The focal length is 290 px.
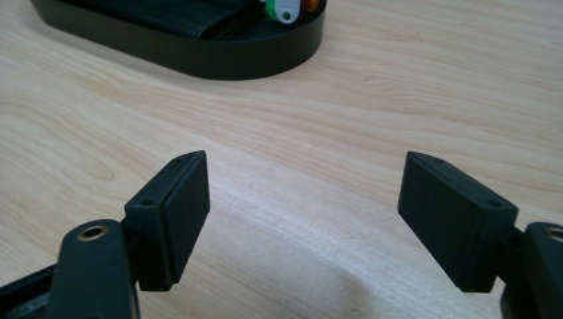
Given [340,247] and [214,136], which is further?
[214,136]

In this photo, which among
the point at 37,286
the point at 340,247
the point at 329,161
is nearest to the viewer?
the point at 37,286

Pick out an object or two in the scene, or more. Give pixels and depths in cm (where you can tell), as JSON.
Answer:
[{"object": "tray wall", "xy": [233, 56], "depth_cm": 19.6}, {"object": "tags", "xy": [286, 9]}]

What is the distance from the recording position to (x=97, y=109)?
0.617 feet

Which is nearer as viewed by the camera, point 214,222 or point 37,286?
point 37,286

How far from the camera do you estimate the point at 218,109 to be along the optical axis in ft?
0.63

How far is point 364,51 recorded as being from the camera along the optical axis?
0.24 m

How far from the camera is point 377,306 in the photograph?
115mm

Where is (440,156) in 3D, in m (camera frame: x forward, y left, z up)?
(0.169, -0.093, 0.002)

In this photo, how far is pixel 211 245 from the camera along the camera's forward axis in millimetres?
130

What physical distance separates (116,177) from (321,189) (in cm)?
10.9

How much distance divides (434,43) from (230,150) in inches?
8.42

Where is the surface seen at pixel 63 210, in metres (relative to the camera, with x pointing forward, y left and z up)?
(0.140, 0.106, -0.025)

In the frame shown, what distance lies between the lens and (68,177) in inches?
6.00

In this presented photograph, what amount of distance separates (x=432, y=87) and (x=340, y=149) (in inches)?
3.95

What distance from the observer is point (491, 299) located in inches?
4.59

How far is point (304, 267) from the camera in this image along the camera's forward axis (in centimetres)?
12.4

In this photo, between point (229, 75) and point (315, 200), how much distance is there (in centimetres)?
11.5
